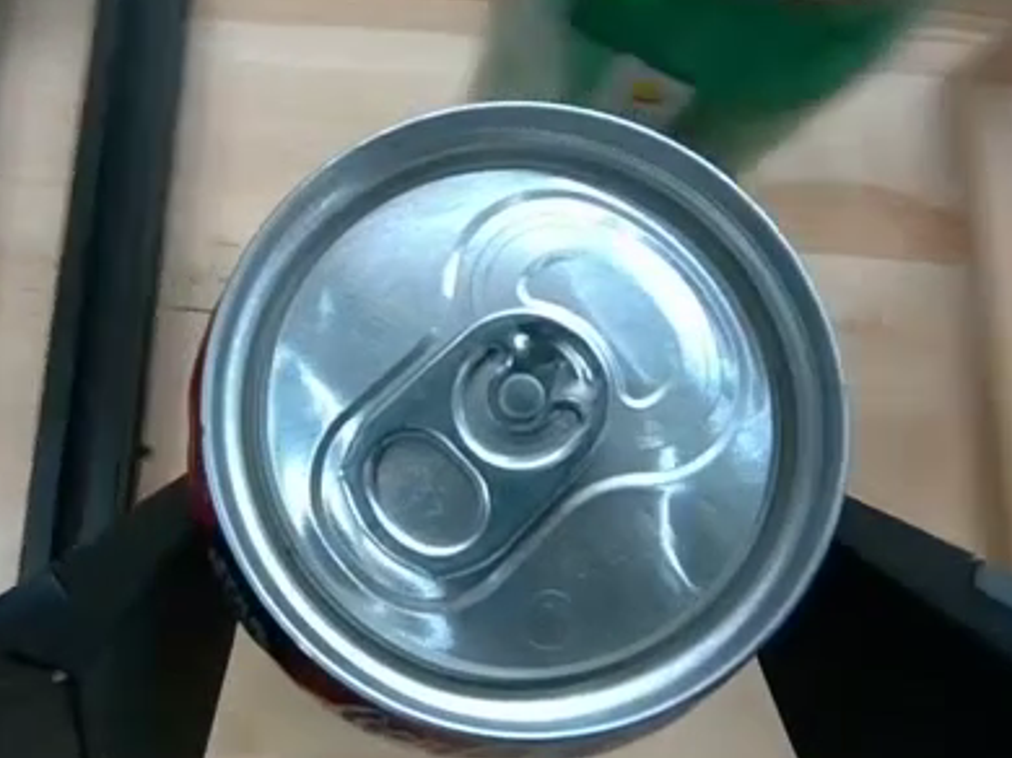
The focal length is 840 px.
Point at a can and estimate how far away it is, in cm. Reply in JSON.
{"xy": [522, 424], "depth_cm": 8.0}
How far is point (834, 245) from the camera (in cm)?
22.5
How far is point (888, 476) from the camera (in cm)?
21.3
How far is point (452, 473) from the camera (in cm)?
7.9
